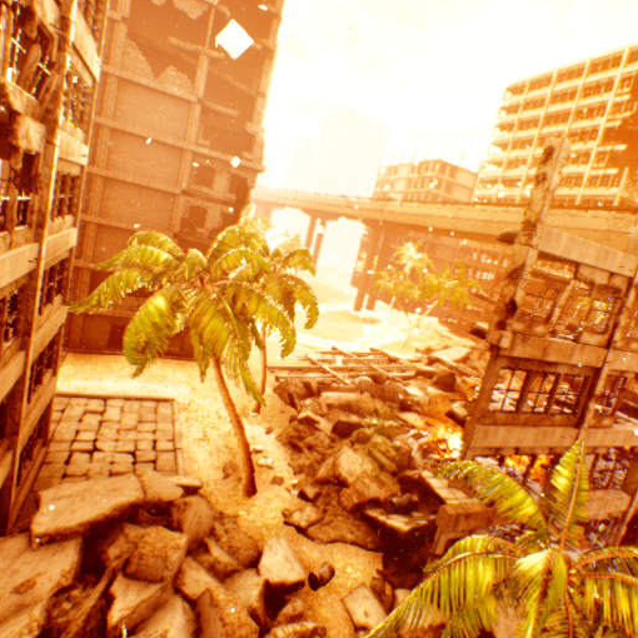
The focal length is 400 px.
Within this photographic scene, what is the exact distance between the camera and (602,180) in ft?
171

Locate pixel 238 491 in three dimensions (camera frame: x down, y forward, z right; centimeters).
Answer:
(740, 1797, -344)

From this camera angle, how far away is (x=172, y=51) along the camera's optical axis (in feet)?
87.7

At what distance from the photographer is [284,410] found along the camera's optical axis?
26.2 metres

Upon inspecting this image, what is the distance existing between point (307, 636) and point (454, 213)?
47.0m

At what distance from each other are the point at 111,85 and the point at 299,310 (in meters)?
49.0

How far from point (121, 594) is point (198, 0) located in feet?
103

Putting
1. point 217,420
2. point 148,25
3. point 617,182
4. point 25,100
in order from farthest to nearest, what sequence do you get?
point 617,182 → point 148,25 → point 217,420 → point 25,100

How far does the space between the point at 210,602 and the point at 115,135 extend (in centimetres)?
2679

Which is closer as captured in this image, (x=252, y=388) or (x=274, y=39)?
(x=252, y=388)

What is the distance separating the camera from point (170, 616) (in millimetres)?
10267

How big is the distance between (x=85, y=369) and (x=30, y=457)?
12.3 meters

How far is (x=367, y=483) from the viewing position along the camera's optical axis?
60.6 feet

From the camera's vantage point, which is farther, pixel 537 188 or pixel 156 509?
pixel 156 509

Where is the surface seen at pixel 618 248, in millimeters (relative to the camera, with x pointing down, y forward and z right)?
(-5748, 30980, 24295)

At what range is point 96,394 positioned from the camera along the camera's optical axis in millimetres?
22478

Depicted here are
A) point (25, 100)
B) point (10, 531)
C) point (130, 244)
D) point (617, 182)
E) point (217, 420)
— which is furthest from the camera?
point (617, 182)

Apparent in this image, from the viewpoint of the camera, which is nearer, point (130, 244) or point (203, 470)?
point (130, 244)

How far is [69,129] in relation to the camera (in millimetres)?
12187

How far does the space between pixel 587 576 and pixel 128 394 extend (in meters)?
22.2

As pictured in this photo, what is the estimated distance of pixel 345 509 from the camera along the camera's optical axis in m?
17.5

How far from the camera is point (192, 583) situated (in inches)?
464

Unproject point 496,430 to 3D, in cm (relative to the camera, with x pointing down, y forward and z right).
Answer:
(348, 1249, 557)
